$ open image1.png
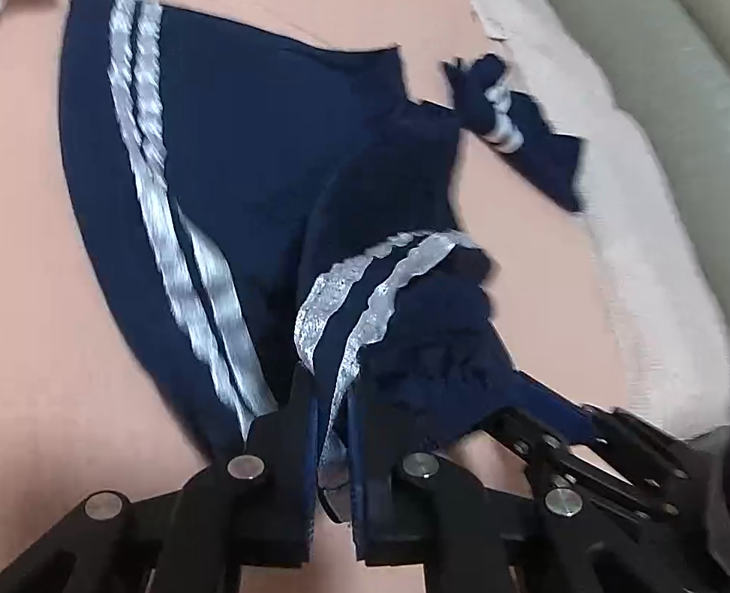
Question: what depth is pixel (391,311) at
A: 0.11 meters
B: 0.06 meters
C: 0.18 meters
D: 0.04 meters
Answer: C: 0.18 meters

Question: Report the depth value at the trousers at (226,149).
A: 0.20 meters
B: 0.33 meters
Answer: A: 0.20 meters

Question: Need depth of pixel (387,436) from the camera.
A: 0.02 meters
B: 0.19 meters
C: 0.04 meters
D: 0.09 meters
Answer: D: 0.09 meters

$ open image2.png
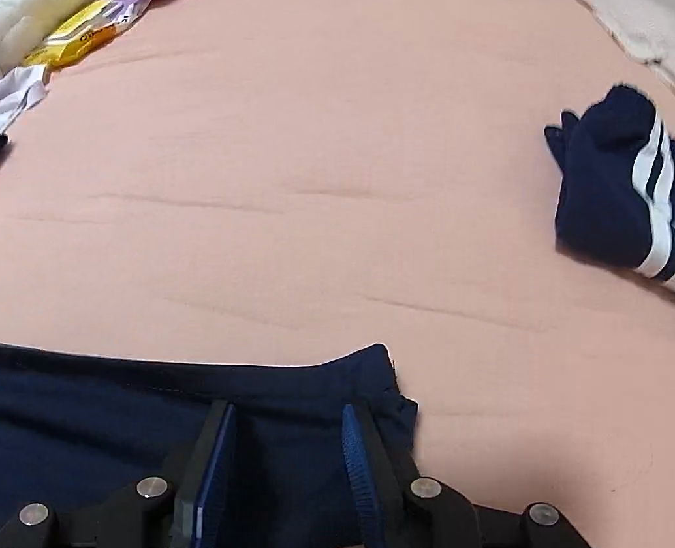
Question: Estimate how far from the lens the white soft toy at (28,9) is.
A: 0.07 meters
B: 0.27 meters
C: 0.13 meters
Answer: B: 0.27 meters

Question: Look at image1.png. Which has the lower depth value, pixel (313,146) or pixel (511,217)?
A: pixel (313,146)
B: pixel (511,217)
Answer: A: pixel (313,146)

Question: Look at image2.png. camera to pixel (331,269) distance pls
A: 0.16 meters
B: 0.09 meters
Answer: A: 0.16 meters

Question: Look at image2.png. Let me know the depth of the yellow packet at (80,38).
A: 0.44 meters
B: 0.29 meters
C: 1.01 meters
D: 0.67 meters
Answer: B: 0.29 meters

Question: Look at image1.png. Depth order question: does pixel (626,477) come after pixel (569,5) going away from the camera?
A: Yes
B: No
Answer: B: No

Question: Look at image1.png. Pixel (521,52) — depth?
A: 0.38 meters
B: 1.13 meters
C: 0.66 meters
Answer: C: 0.66 meters

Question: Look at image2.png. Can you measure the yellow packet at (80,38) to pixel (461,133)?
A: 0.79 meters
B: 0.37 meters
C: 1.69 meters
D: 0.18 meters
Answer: B: 0.37 meters

